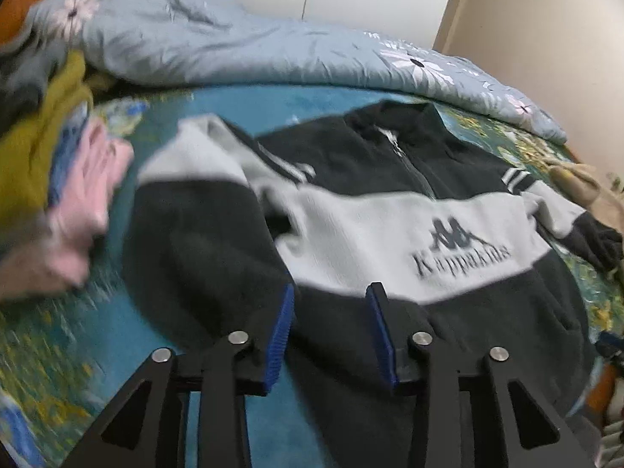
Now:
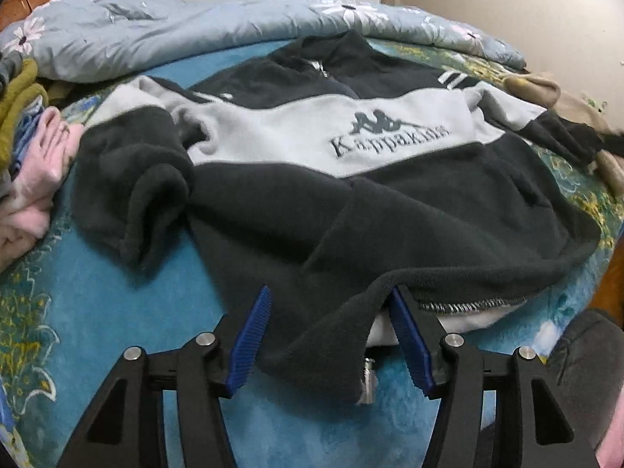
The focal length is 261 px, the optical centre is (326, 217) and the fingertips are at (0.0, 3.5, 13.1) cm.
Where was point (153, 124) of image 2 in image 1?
[241, 214]
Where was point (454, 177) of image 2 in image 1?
[509, 308]
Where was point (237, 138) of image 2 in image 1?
[326, 240]
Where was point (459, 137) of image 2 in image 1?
[517, 261]
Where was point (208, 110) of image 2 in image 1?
[297, 198]
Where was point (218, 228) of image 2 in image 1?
[309, 356]
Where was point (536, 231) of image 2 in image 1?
[560, 359]
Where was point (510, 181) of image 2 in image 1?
[550, 310]
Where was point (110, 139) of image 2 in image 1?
[182, 213]
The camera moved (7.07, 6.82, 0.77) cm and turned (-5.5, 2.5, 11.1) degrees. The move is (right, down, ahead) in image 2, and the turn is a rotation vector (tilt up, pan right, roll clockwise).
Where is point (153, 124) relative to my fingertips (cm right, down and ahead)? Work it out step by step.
In image 1: (241, 214)
Lens distortion: too large to triangulate
Depth ≈ 16.7 cm
Right of the camera ≈ -14.0 cm
Down from the camera ≈ -7.5 cm
Offset = (right, down, depth) - fingertips = (-14.0, -7.5, 16.7) - (0.0, 3.5, 13.1) = (-14.0, -11.0, 3.6) cm
Between the fingers? no
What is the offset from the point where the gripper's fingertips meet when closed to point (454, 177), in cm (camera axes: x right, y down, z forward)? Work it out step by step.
In image 1: (509, 308)
Lens distortion: too large to triangulate
Depth ≈ 20.4 cm
Right of the camera ≈ 11.1 cm
Down from the camera ≈ -3.5 cm
Offset = (right, down, depth) - fingertips = (11.1, -3.5, 20.4) - (0.0, 3.5, 13.1) = (11.1, -7.0, 7.3) cm
Between the fingers? no
